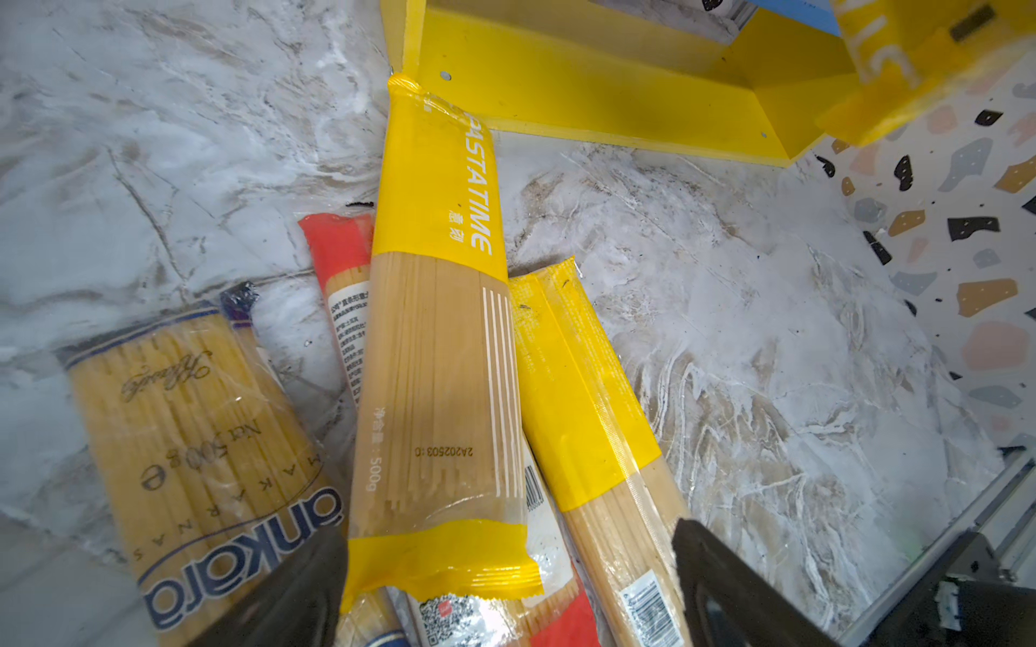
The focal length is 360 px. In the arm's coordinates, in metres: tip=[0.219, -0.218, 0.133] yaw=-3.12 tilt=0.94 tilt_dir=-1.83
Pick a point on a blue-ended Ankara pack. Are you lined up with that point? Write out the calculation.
Blue-ended Ankara pack: pixel (196, 426)
Spot straight below the gripper: (450, 538)
Offset right in the image ~ -0.107 m
Offset up in the image ~ 0.042 m
Image right, in the arm's axes = (cos(yaw), sin(yaw)) = (cos(-3.12), sin(-3.12)) = (-1.000, -0.022)
Image up, in the arm's axes = (-sin(yaw), cos(yaw)) = (0.022, -1.000)
Move = offset right * image right + offset up * image up = -0.107 * (-1.000, -0.022) + 0.042 * (0.022, -1.000) = (0.108, -0.040) m
Target = tip + move = (0.219, -0.218) + (0.108, -0.040) = (0.327, -0.258) m
Length of the move = sqrt(0.108**2 + (-0.040)**2) = 0.115 m
Lined up (within 0.02 m)? 0.115 >= 0.02, so no
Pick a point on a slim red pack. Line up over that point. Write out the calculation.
Slim red pack: pixel (336, 247)
Spot straight below the gripper: (450, 538)
Offset right in the image ~ -0.069 m
Offset up in the image ~ 0.142 m
Image right, in the arm's axes = (cos(yaw), sin(yaw)) = (cos(-3.12), sin(-3.12)) = (-1.000, -0.022)
Image up, in the arm's axes = (-sin(yaw), cos(yaw)) = (0.022, -1.000)
Move = offset right * image right + offset up * image up = -0.069 * (-1.000, -0.022) + 0.142 * (0.022, -1.000) = (0.072, -0.140) m
Target = tip + move = (0.219, -0.218) + (0.072, -0.140) = (0.291, -0.358) m
Length of the move = sqrt(0.072**2 + (-0.140)**2) = 0.157 m
Lined up to begin with (within 0.02 m)? 0.157 >= 0.02, so no
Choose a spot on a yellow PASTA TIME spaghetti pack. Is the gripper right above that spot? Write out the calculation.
Yellow PASTA TIME spaghetti pack: pixel (437, 336)
Spot straight below the gripper: (450, 538)
Offset right in the image ~ -0.011 m
Offset up in the image ~ 0.086 m
Image right, in the arm's axes = (cos(yaw), sin(yaw)) = (cos(-3.12), sin(-3.12)) = (-1.000, -0.022)
Image up, in the arm's axes = (-sin(yaw), cos(yaw)) = (0.022, -1.000)
Move = offset right * image right + offset up * image up = -0.011 * (-1.000, -0.022) + 0.086 * (0.022, -1.000) = (0.013, -0.086) m
Target = tip + move = (0.219, -0.218) + (0.013, -0.086) = (0.232, -0.304) m
Length of the move = sqrt(0.013**2 + (-0.086)**2) = 0.087 m
Lined up (within 0.02 m)? 0.087 >= 0.02, so no
